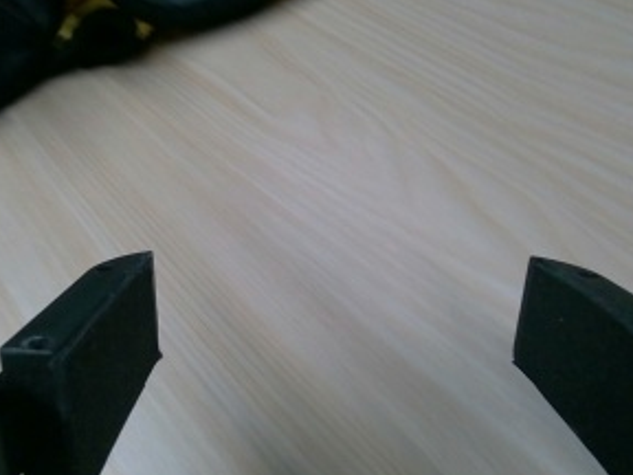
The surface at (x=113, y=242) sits 0.170 m from the camera.
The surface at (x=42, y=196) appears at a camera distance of 0.183 m.
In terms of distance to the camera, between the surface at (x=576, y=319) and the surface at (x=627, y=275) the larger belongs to the surface at (x=627, y=275).
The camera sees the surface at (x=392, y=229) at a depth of 0.172 m.
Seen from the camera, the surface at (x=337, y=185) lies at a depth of 0.184 m.
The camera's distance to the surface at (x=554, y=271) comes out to 0.091 m.
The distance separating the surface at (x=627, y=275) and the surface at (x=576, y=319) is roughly 0.094 m.
